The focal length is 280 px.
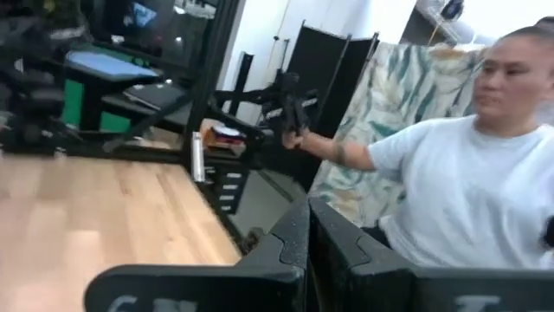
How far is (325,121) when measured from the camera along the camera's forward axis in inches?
124.05

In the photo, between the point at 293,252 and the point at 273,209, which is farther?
the point at 273,209

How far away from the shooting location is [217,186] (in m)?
0.961

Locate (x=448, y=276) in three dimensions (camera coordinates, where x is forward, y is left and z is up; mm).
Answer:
(35, -21, -15)

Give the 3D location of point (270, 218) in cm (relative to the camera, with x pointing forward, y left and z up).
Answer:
(253.5, 8.2, -54.2)

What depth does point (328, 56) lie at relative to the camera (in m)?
3.147

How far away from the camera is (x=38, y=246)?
41.8 cm

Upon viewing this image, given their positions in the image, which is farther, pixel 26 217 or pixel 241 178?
pixel 241 178

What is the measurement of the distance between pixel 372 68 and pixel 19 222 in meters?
2.692

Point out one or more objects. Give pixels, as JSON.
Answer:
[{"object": "person", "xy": [458, 199]}]

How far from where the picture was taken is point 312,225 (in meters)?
0.088

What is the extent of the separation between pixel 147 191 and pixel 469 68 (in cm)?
224.0

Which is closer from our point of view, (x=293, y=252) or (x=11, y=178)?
(x=293, y=252)

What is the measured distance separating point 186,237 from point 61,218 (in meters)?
0.216

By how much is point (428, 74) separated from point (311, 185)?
1.584 m

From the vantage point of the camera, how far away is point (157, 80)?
1.380m

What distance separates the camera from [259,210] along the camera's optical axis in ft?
8.614

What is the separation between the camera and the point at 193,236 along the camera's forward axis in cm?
56.7
